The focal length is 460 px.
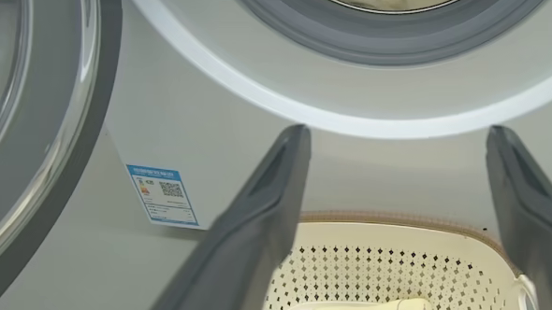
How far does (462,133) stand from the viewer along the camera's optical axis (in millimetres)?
413

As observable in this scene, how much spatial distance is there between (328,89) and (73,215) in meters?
0.435

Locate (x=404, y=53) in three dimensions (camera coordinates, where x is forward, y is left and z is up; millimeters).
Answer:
(392, -113, 89)

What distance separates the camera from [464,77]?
393 mm

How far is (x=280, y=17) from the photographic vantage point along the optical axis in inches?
16.01

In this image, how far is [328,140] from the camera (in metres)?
0.468

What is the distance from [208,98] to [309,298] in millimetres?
253

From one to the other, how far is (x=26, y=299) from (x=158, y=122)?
29.0 cm

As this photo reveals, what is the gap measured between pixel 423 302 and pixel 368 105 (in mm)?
234

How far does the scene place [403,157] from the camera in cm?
45.6

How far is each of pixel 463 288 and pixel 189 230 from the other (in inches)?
14.31

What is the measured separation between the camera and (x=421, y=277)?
51.2 cm

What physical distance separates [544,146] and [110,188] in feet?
1.943

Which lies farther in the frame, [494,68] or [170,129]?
[170,129]

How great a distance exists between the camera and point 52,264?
67.3 cm

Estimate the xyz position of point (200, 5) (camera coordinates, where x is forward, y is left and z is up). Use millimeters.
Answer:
(420, 67, 134)

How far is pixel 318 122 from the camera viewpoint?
1.512 ft

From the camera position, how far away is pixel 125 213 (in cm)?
71.0

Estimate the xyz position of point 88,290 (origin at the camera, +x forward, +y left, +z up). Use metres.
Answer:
(0.647, 0.215, -0.157)
